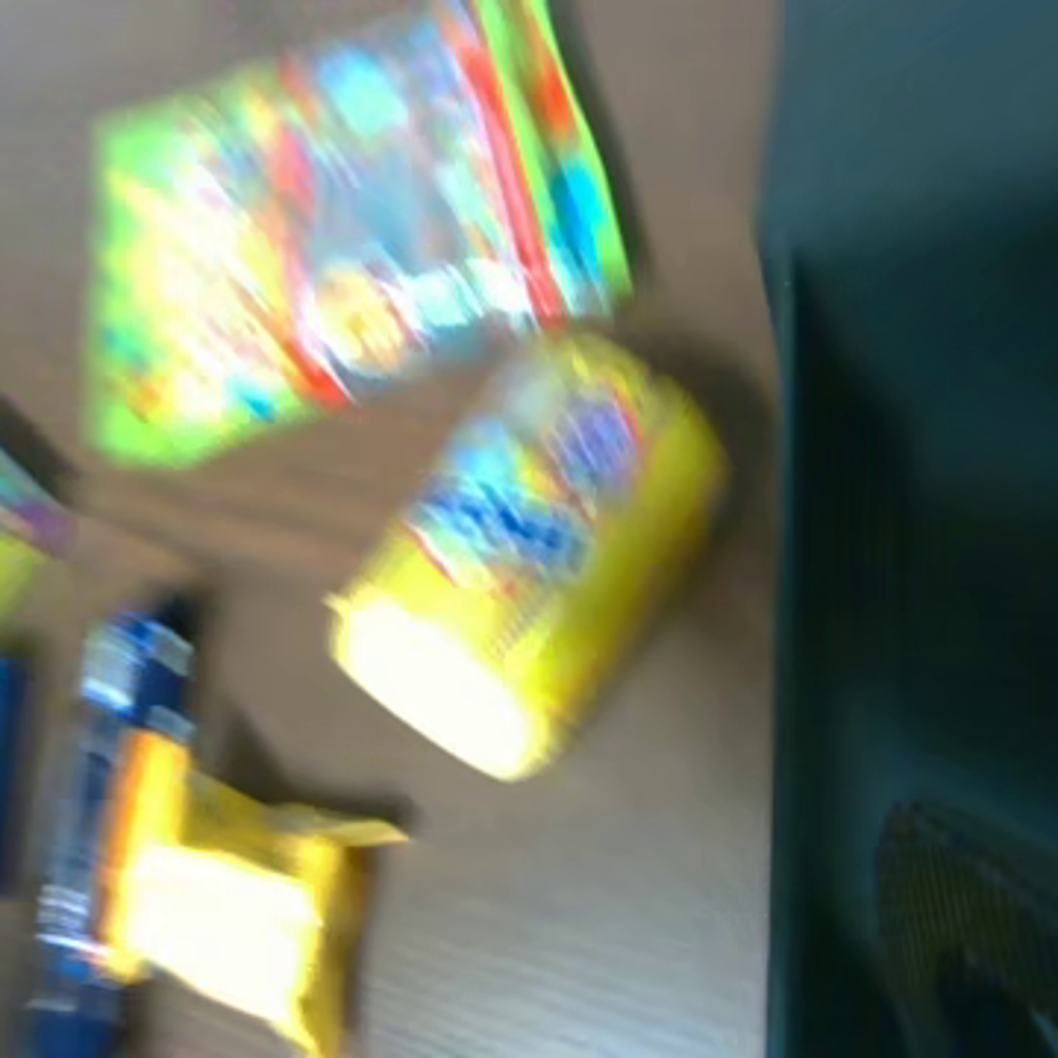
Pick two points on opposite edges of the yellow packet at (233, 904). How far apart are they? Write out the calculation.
Physical size ≈ 6.0 cm
Edge pixels: (129, 873), (354, 941)
Size in pixels = √((354 − 129)² + (941 − 873)²) = 235 px
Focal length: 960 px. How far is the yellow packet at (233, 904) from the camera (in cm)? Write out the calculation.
Distance from the camera = focal length × physical size ÷ size in pixels = 960 × 6.0 ÷ 235 = 24.5 cm
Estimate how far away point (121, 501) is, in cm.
33.9
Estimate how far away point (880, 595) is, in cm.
22.0
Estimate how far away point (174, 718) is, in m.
0.286
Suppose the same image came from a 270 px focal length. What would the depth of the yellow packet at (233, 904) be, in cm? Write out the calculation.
Distance from the camera = focal length × physical size ÷ size in pixels = 270 × 6.0 ÷ 235 = 6.9 cm
